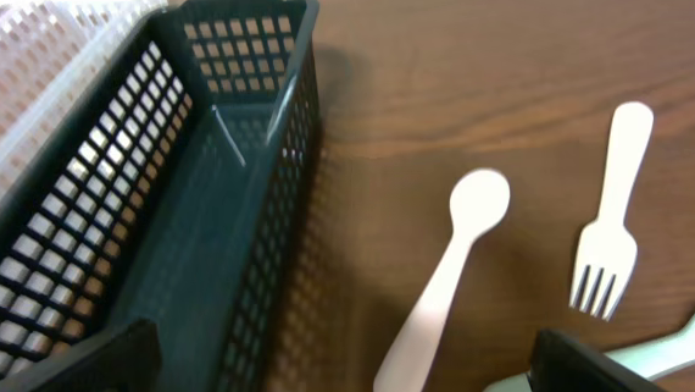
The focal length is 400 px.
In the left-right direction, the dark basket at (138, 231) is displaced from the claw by 13.6 centimetres to the left.
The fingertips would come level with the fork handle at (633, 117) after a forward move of 19.8 centimetres.
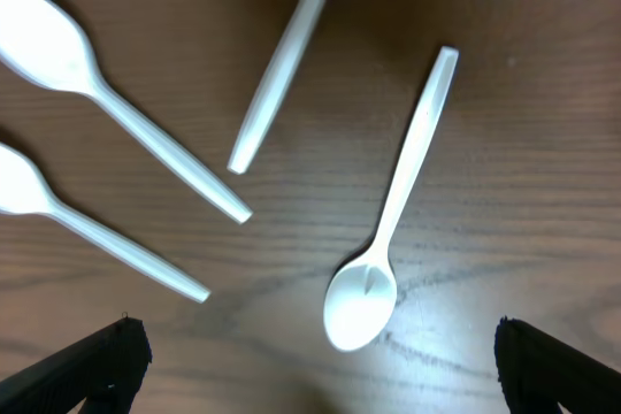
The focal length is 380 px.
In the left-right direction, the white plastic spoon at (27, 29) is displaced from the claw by 14.0 centimetres to the left.
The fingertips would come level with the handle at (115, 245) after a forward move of 11.4 centimetres.
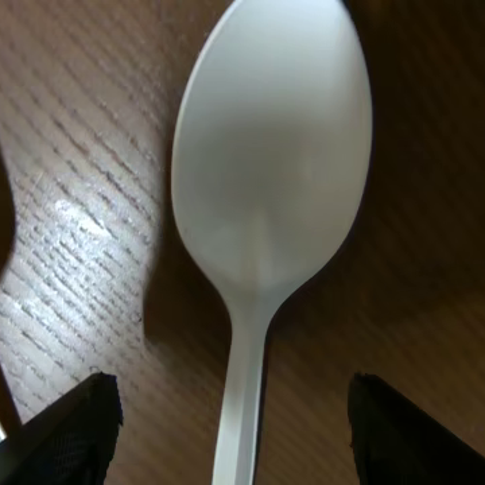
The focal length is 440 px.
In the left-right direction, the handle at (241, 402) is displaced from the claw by 0.4 centimetres to the right.
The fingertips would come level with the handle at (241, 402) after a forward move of 1.6 centimetres.
